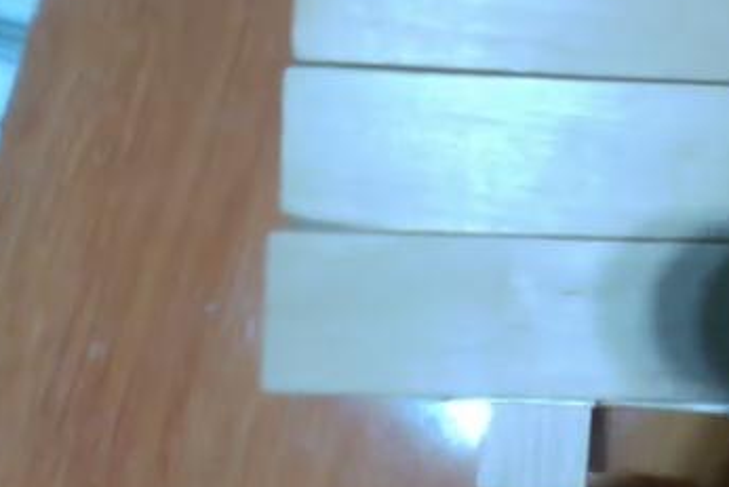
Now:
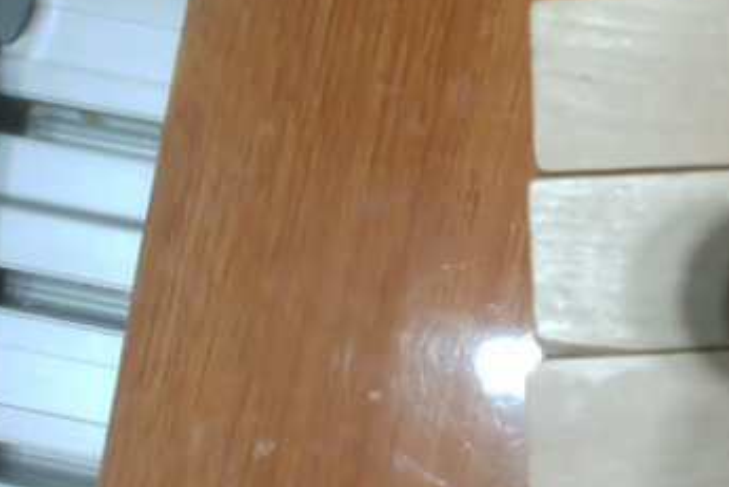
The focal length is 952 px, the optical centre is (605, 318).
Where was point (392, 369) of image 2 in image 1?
[229, 283]
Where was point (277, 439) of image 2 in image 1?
[112, 341]
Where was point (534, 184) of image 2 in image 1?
[288, 70]
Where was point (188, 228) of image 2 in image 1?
[42, 131]
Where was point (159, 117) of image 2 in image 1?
[25, 21]
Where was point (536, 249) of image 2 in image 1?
[285, 129]
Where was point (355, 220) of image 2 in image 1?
[206, 136]
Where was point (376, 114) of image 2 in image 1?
[236, 37]
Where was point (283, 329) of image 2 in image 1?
[127, 236]
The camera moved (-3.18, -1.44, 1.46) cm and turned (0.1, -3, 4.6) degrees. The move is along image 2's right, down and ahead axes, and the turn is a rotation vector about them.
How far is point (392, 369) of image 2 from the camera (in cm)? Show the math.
Match in image 1: (229, 283)
Lens distortion: small
With the camera's turn undone = (229, 283) rotated by (-0.1, 3, -4.6) degrees = (284, 313)
Parallax in x = 284 - 392 = -108 px
Pixels from centre = 284 - 605 = -321 px
Depth = (focal length × move right - pixels from centre × move ahead) / parallax = (952 × (-3.18) - (-321) × 1.46) / (-108) = (-3027.36 - (-468.66)) / (-108) = -2558.7 / (-108) = 23.7 cm
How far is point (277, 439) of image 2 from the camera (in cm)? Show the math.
Match in image 1: (112, 341)
Lens distortion: small
With the camera's turn undone = (112, 341) rotated by (-0.1, 3, -4.6) degrees = (177, 379)
Parallax in x = 177 - 277 = -100 px
Pixels from centre = 177 - 605 = -428 px
Depth = (focal length × move right - pixels from centre × move ahead) / parallax = (952 × (-3.18) - (-428) × 1.46) / (-100) = (-3027.36 - (-624.88)) / (-100) = -2402.48 / (-100) = 24.0 cm
